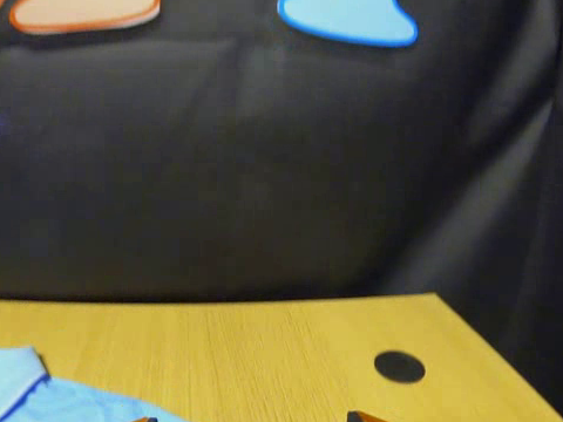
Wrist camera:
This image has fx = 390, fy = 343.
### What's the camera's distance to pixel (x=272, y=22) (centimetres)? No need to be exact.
35 cm

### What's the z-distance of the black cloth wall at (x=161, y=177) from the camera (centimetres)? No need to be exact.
36 cm

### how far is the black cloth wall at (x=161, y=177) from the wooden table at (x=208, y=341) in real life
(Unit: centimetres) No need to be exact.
19 cm

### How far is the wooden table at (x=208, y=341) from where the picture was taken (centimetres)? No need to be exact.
35 cm

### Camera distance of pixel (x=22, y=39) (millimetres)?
266 mm

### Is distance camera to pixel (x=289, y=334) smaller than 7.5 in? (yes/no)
no

